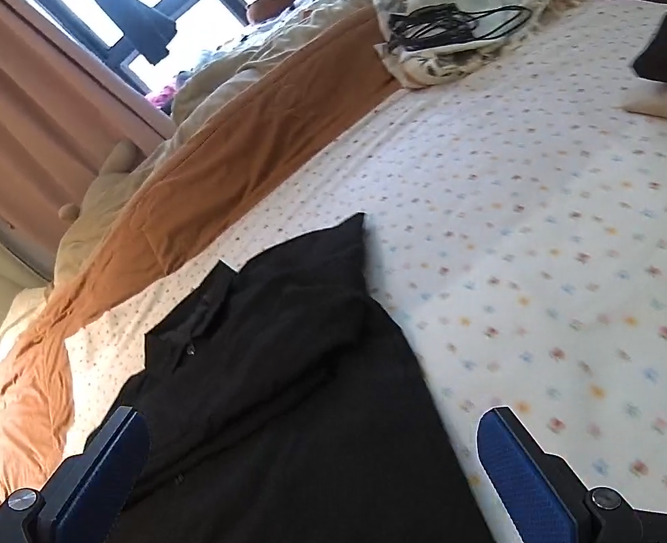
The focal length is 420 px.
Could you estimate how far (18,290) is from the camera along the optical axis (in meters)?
1.467

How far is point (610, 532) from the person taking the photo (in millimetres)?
55

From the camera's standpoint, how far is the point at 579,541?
0.188ft

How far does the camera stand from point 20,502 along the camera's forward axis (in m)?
0.058

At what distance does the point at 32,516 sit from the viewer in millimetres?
56

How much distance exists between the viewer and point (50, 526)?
0.182 ft

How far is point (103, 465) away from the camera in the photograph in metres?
0.077

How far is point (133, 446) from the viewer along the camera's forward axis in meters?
0.093

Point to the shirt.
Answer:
[289, 446]
